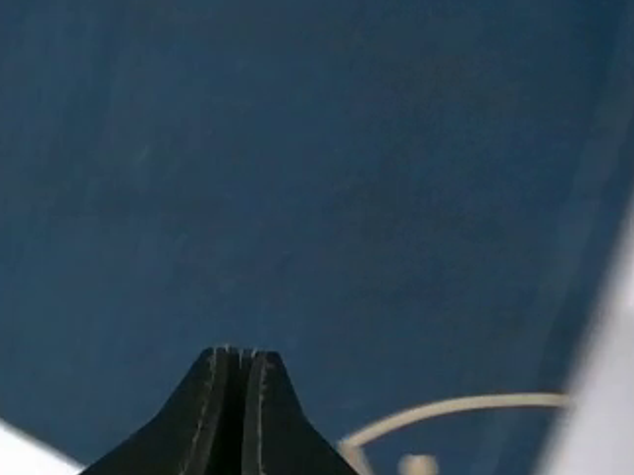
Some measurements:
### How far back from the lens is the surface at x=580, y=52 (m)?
0.277 m.

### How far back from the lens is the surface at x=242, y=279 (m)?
0.328 m.

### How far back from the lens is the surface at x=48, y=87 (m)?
0.365 m.

